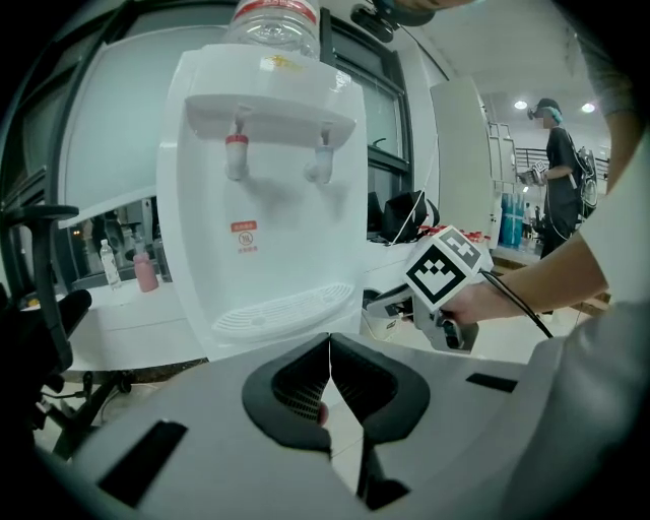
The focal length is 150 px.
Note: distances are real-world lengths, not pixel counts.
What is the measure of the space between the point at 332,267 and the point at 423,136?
1574 mm

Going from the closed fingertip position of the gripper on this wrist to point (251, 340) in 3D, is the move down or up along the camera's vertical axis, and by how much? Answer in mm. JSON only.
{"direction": "down", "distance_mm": 63}

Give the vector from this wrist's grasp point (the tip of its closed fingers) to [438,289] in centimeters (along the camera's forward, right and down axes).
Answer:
(3.3, 11.3, -1.8)

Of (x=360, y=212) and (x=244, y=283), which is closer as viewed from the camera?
(x=244, y=283)

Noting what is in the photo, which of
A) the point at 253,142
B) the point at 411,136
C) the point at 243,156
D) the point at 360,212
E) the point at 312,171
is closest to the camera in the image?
the point at 243,156

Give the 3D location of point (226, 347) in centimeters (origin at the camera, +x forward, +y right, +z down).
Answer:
(17.8, -14.2, 13.0)

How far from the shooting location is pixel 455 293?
0.424 feet

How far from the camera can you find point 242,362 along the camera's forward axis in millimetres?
65

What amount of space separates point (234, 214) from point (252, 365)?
17.8 cm

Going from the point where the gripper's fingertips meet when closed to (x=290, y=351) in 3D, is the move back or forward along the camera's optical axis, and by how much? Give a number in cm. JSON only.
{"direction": "back", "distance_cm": 3.1}

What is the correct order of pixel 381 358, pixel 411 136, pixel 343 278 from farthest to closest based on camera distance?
pixel 411 136 > pixel 343 278 > pixel 381 358

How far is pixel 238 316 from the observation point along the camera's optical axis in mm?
190

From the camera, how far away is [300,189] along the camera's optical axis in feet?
0.70

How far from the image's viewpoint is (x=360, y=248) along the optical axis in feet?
0.86

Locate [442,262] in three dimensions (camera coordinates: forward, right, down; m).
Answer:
(0.139, 0.122, 0.005)

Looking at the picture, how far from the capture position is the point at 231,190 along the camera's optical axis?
0.549 feet

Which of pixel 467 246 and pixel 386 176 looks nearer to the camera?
pixel 467 246

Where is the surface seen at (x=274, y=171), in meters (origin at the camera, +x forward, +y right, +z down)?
(0.190, -0.071, -0.119)

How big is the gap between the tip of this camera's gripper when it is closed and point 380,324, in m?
0.54

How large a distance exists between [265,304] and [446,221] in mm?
1421

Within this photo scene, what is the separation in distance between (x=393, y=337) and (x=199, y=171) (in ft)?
2.81

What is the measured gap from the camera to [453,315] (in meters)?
0.16

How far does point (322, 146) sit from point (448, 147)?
1446 mm

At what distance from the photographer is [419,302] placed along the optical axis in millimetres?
178

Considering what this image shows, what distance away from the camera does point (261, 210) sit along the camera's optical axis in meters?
0.19

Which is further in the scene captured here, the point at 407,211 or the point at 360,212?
the point at 407,211

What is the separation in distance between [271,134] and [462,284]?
0.29 metres
